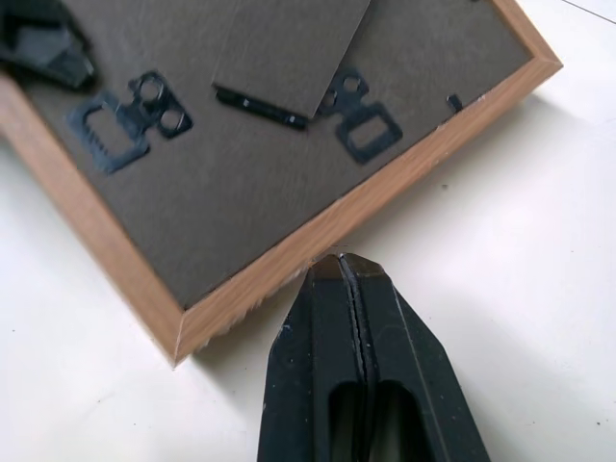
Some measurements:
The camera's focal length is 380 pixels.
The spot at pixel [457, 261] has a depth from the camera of 4.8 inches.
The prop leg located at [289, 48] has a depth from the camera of 4.8 inches.
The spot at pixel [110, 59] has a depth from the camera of 4.4 inches.
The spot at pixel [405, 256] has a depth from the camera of 4.8 inches.
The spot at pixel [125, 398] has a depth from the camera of 4.0 inches.
